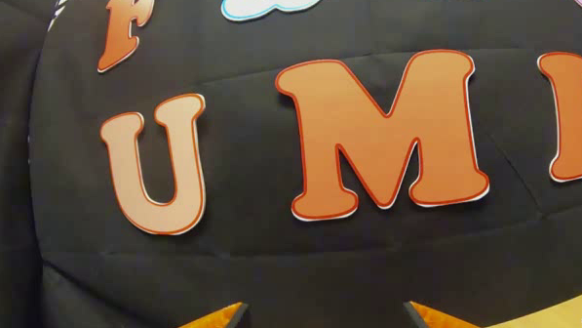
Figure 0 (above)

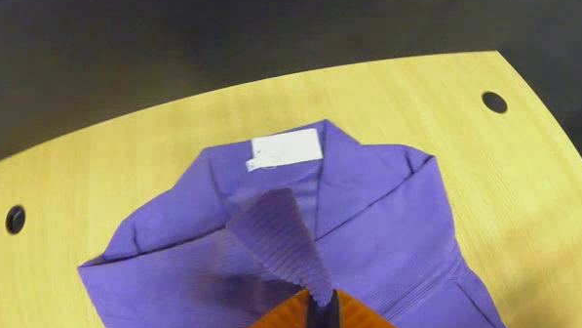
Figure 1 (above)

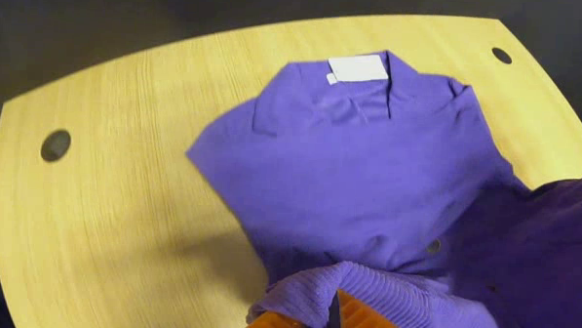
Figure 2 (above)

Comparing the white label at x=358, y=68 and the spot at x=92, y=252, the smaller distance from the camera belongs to the spot at x=92, y=252.
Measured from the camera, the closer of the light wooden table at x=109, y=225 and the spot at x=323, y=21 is the light wooden table at x=109, y=225.
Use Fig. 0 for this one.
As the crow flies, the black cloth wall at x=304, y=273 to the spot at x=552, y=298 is 64.4cm.
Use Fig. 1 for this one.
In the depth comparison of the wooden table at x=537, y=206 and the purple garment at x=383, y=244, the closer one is the purple garment.
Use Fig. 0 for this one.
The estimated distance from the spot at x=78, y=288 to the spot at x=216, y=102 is 76.5cm.
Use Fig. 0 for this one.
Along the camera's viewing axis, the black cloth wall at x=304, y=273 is 60.8cm out.
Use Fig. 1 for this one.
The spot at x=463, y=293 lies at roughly 31.3cm from the camera.
